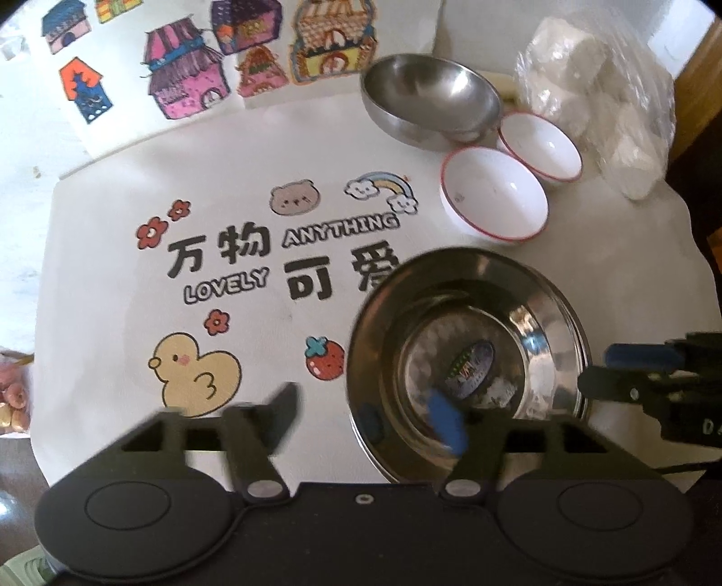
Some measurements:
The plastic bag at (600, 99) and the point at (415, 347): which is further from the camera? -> The plastic bag at (600, 99) is further.
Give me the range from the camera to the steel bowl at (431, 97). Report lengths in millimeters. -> Approximately 263 mm.
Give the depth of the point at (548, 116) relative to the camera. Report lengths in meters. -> Roughly 0.258 m from the viewpoint.
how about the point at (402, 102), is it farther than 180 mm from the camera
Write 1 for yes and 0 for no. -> 1
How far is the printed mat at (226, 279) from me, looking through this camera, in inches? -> The camera is 9.1 in from the printed mat at (226, 279).
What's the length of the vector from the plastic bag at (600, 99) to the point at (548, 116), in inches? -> ~2.6 in
